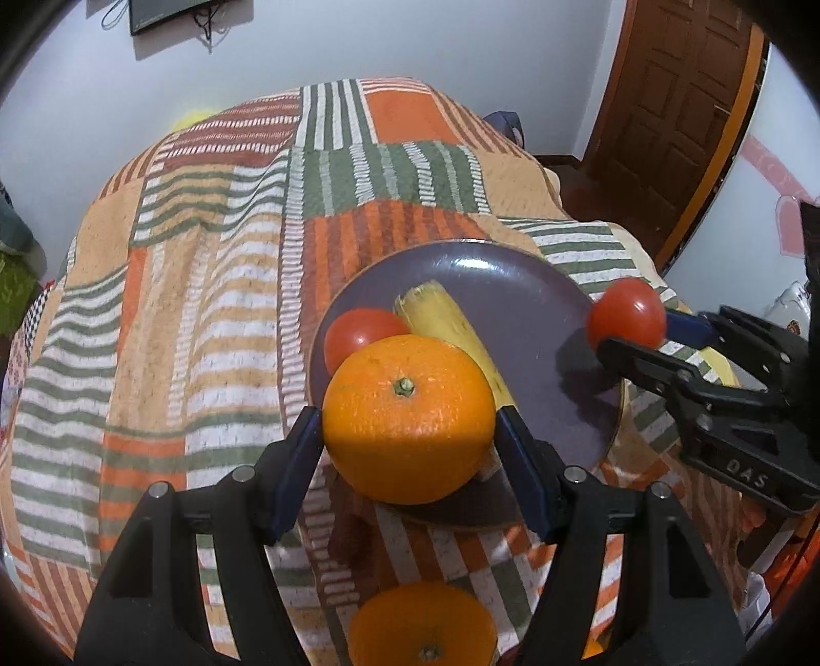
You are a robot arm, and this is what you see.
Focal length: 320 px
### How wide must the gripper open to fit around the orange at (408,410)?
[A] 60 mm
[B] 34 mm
A

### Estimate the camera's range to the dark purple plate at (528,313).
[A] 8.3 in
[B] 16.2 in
A

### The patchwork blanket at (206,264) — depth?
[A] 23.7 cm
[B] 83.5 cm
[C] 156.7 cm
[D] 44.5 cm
A

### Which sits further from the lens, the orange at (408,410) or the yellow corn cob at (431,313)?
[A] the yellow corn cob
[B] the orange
A

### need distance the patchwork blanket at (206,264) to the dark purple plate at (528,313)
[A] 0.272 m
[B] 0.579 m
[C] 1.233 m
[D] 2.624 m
A

